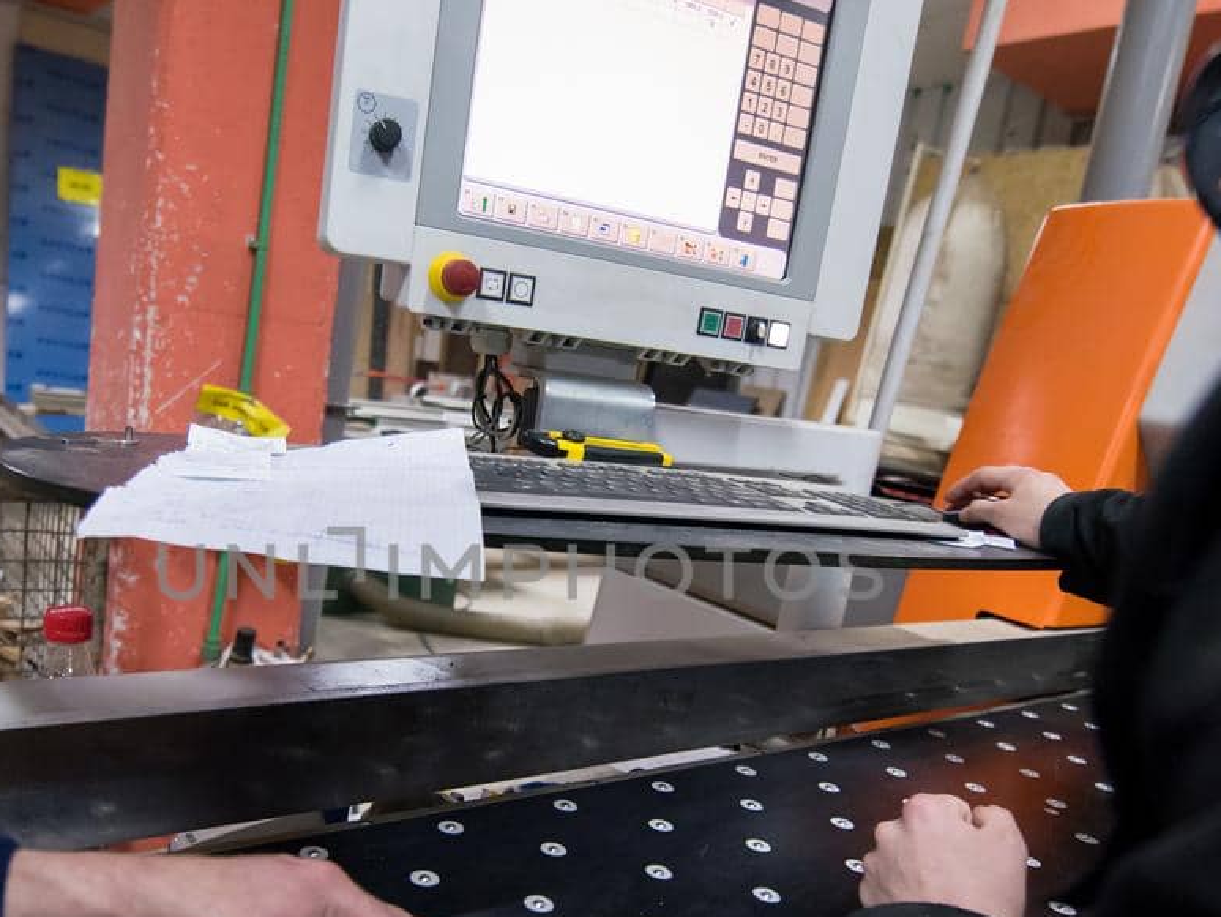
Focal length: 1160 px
Query: Estimate the real-world distance between the computer monitor @ column 606, row 92 and the keyboard @ column 694, row 499. I need it in mm.
Result: Approximately 442 millimetres.
Query: How long is it, the keyboard (mm)?
Result: Around 382 millimetres long.
Query: Is the computer monitor nearer the camera than the keyboard, or is it the reverse?
Result: The keyboard, it seems.
